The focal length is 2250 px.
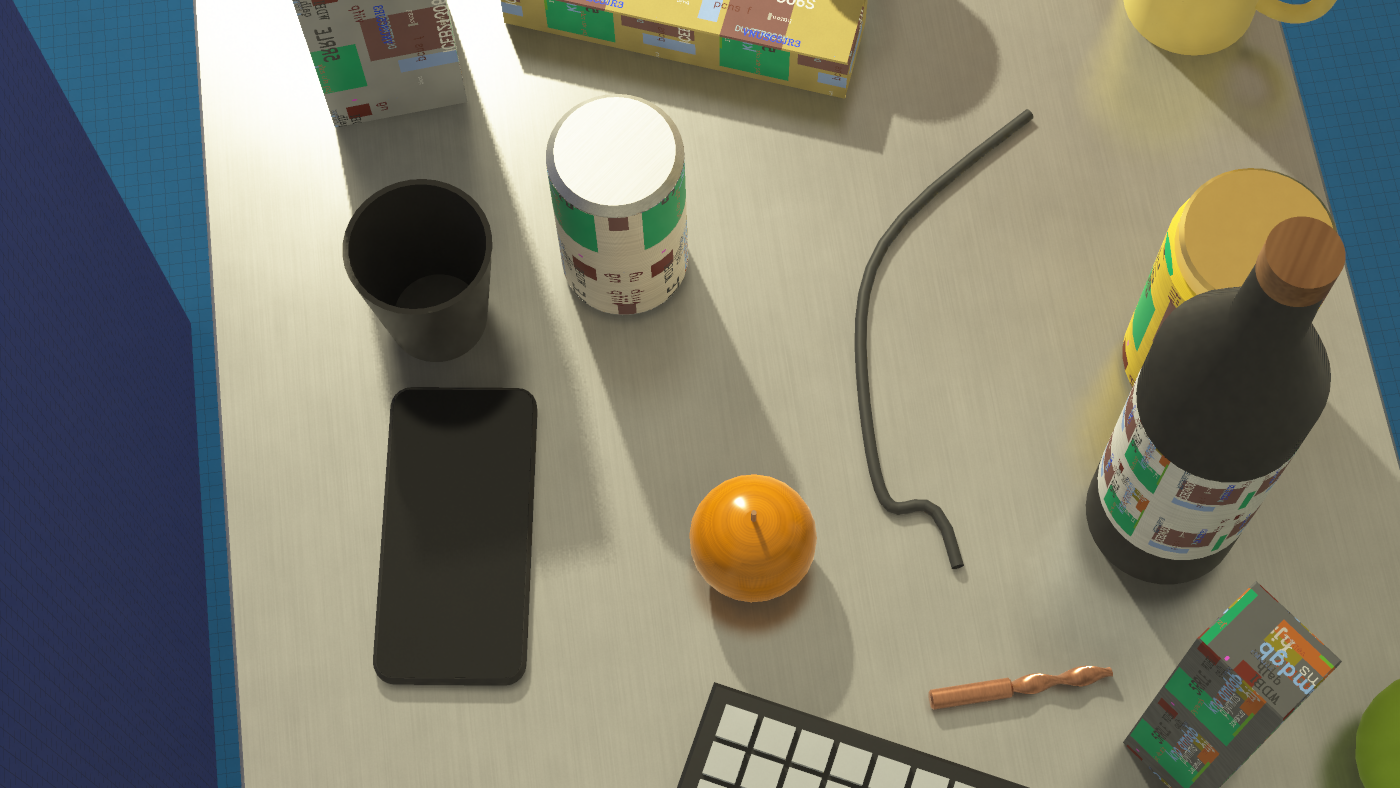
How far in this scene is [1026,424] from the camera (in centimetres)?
114.2

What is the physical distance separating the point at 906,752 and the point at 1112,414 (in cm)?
21.0

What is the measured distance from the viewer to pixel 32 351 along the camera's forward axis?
1.421 meters

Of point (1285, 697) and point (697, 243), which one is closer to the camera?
point (1285, 697)

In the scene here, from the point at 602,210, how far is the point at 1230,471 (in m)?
0.313

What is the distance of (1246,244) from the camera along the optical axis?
101.7cm

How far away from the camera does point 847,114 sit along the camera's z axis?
121.0cm

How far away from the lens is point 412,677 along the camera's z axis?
1.088m

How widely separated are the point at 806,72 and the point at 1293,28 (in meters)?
1.028

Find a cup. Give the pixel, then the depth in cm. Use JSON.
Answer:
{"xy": [423, 266], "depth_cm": 116.4}

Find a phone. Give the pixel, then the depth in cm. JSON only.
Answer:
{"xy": [456, 537], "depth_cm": 111.4}

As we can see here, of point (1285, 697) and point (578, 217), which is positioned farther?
point (578, 217)

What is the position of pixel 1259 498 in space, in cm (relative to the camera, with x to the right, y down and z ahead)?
(25.2, 4.7, 101.1)

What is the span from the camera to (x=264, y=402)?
115.1 centimetres

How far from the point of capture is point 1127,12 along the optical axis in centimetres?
123.0

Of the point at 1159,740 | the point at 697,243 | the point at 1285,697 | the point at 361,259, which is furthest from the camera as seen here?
the point at 697,243

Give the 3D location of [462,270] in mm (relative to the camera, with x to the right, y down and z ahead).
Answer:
(-123, -64, 1162)

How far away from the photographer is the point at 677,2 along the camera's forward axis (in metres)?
1.194

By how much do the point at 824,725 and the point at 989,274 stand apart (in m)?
0.260
